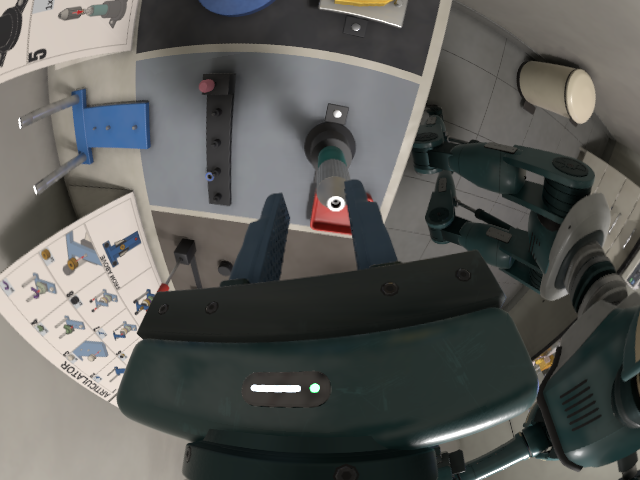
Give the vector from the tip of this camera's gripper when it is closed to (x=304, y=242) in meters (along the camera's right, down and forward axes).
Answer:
(-0.021, 0.028, 0.215)

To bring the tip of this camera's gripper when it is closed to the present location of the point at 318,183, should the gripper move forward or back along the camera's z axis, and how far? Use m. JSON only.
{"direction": "forward", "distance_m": 0.028}

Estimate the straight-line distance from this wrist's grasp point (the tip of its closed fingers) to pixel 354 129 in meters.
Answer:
0.157

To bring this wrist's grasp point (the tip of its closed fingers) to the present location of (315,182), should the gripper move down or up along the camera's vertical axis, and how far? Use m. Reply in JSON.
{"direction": "up", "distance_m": 0.047}

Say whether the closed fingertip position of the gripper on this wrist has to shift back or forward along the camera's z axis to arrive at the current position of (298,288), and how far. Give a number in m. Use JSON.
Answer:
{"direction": "back", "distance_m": 0.085}

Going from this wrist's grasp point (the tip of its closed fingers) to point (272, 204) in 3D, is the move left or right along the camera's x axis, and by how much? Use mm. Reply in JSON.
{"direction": "left", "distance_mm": 24}

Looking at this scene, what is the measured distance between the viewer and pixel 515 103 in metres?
0.841

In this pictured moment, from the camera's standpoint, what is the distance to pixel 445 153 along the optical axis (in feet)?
1.762

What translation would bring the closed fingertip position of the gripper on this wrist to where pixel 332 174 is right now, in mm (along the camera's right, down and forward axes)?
(12, -23, 22)

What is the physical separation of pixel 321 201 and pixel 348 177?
29 millimetres

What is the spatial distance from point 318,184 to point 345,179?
0.80 inches

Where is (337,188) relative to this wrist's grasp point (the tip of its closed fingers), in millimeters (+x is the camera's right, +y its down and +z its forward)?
(15, -11, 15)

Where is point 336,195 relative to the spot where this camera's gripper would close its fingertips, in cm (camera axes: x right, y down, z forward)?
(1.4, -0.5, 1.2)

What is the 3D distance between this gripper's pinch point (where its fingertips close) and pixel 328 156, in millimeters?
75

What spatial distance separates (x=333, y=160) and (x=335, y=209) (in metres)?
0.053

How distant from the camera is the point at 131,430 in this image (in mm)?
457

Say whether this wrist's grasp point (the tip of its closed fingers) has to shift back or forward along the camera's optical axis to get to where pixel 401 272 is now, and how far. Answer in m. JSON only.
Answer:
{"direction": "back", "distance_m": 0.088}

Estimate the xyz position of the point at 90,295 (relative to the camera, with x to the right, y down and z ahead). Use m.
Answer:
(-0.385, 0.093, 0.275)

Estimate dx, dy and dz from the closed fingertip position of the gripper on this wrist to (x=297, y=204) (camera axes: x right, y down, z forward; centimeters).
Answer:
(-2.8, -2.3, 17.5)

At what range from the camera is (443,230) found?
0.729 metres
